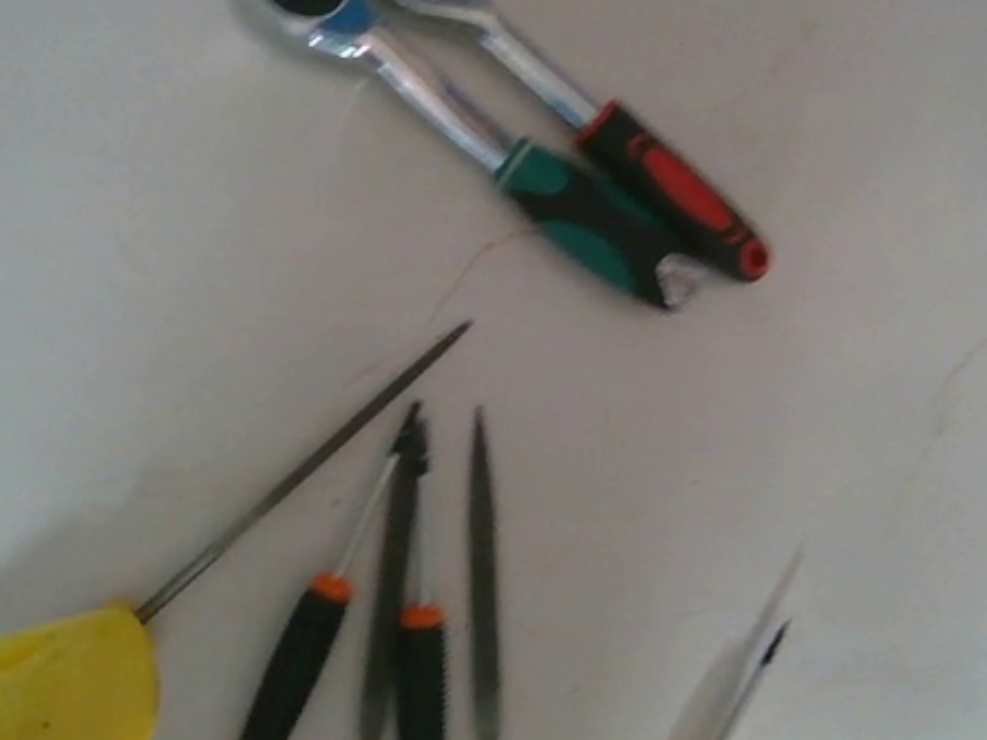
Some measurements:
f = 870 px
Operator: Check whether the screwdrivers at (418, 710) sits less than 3.1 in away from the jaw tips.
(A) No
(B) Yes
Robot: A
